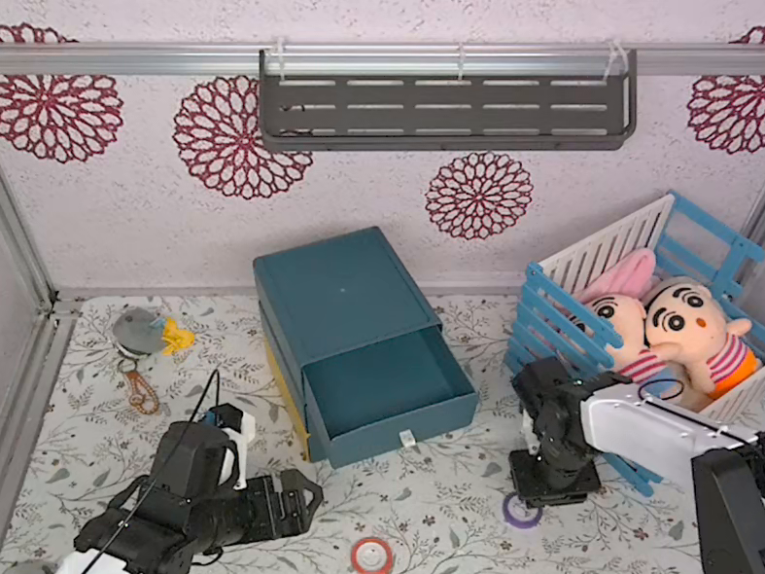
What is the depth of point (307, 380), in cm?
86.0
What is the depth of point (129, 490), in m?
0.655
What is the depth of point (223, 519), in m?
0.703
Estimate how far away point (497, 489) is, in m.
0.998
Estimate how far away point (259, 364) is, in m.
1.143
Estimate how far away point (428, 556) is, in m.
0.940
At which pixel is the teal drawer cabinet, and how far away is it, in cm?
(362, 356), 86.4 cm
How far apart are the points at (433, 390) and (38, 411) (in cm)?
61.3
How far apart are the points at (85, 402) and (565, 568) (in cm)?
73.1
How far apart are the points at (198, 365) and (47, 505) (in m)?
0.303
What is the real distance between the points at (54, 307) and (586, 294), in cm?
88.5
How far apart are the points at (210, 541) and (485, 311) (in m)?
0.691
